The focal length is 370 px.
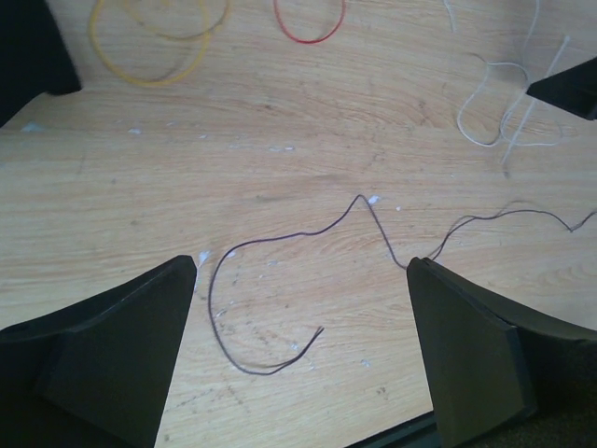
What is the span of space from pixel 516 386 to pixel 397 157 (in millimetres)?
347

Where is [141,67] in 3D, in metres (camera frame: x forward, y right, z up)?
(0.285, -0.123, 0.125)

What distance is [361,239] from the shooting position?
1.231ft

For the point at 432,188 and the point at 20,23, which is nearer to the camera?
the point at 20,23

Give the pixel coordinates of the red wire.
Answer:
(308, 39)

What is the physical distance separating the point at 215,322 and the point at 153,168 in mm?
137

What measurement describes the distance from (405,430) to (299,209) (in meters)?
0.275

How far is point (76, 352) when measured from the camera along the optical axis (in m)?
0.072

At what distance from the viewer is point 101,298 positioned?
9.7 centimetres

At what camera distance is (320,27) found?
354 mm

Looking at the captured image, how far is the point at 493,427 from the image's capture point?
0.082 m

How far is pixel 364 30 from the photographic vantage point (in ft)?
1.237

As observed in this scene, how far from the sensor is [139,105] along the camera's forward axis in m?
0.284

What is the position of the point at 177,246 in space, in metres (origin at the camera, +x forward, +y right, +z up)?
(0.297, -0.098, -0.017)

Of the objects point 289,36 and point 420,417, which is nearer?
point 289,36

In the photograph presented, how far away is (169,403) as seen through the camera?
0.294 meters

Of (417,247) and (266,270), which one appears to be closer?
(266,270)

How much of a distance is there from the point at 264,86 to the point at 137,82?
107mm
